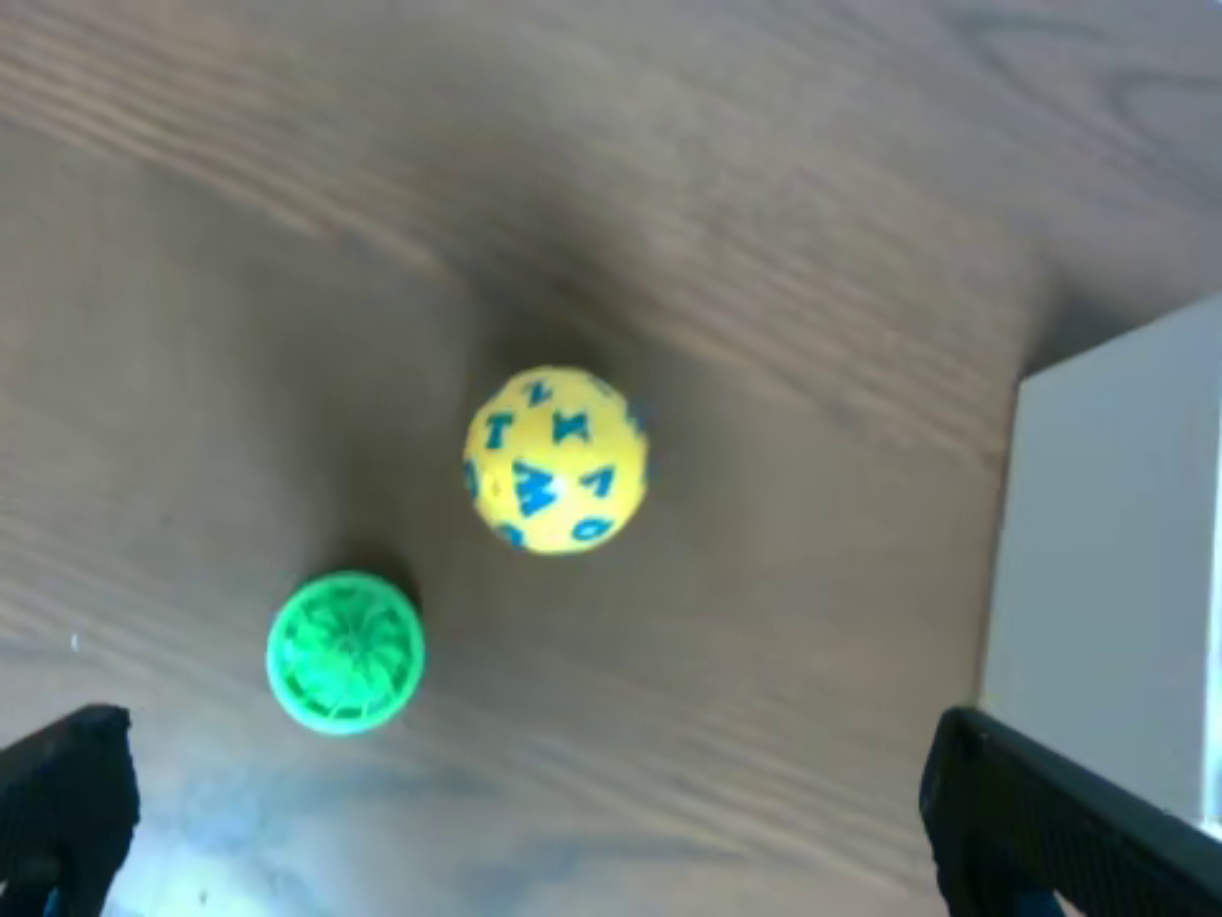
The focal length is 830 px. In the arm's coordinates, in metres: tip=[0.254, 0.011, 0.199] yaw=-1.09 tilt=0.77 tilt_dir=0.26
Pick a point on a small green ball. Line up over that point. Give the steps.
Small green ball: at (344, 653)
Where the gripper would land: (395, 719)
Error right in the image ≈ -0.017 m
Error up in the image ≈ 0.021 m
Image right, in the arm's axes = (cos(yaw), sin(yaw)) = (cos(-1.09), sin(-1.09)) = (0.462, -0.887)
Image up, in the arm's axes = (-sin(yaw), cos(yaw)) = (0.887, 0.462)
Move = error right × image right + error up × image up = -0.017 × (0.462, -0.887) + 0.021 × (0.887, 0.462) = (0.011, 0.025) m
New position = tip + move = (0.254, 0.011) + (0.011, 0.025) = (0.265, 0.036) m
Length of the move = √(0.011² + 0.025²) = 0.027 m
Already lined up (within 0.02 m)? 0.027 ≥ 0.02, so no
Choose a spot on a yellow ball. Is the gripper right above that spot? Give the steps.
Yellow ball: at (553, 459)
Where the gripper would land: (395, 719)
Error right in the image ≈ 0.044 m
Error up in the image ≈ 0.080 m
Image right, in the arm's axes = (cos(yaw), sin(yaw)) = (cos(-1.09), sin(-1.09)) = (0.462, -0.887)
Image up, in the arm's axes = (-sin(yaw), cos(yaw)) = (0.887, 0.462)
Move = error right × image right + error up × image up = 0.044 × (0.462, -0.887) + 0.080 × (0.887, 0.462) = (0.091, -0.002) m
New position = tip + move = (0.254, 0.011) + (0.091, -0.002) = (0.345, 0.009) m
Length of the move = √(0.091² + (-0.002)²) = 0.091 m
Lined up (within 0.02 m)? 0.091 ≥ 0.02, so no
